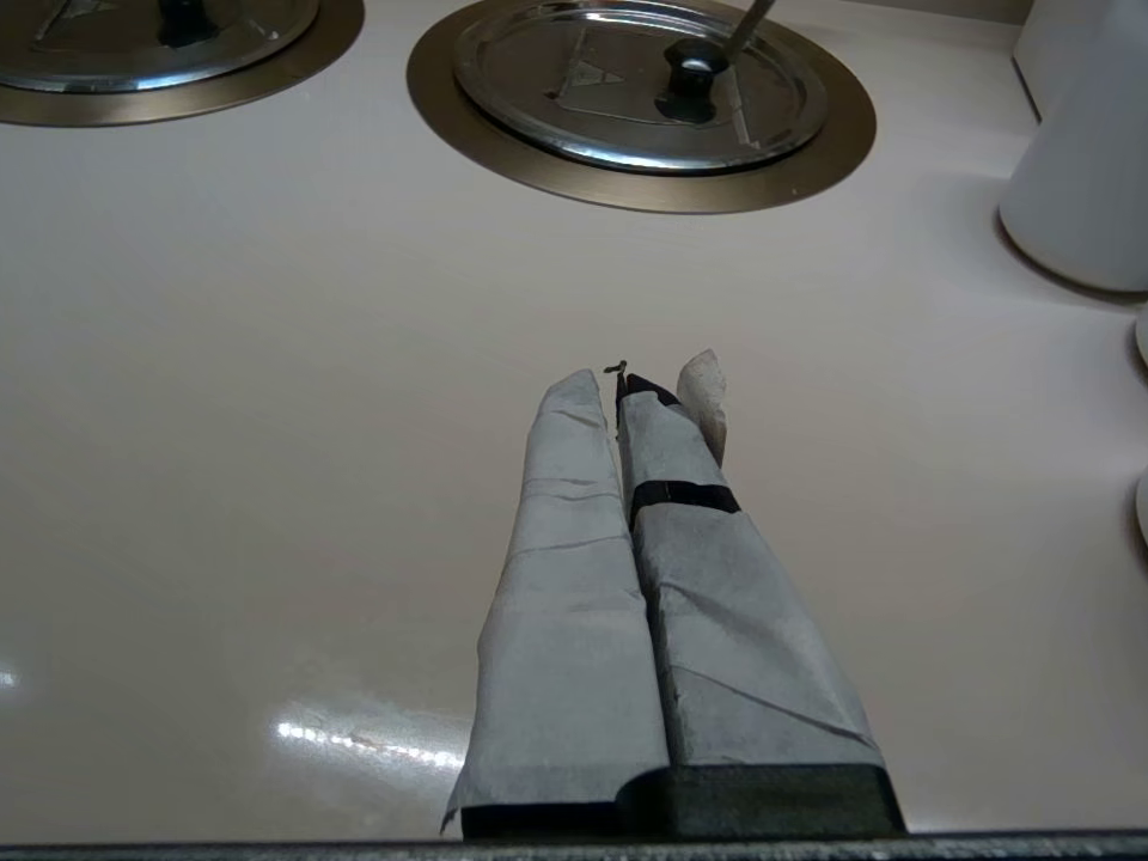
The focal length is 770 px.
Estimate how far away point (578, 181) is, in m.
0.398
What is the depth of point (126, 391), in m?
0.289
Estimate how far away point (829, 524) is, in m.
0.277
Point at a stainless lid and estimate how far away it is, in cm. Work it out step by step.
Position in the image: (568, 63)
Edges: (460, 86), (822, 86)
Apparent size = 822 - 460 = 362 px
True size: about 21.6 cm
Distance = focal length * true size / apparent size = 770 * 21.6 / 362 = 45.9 cm
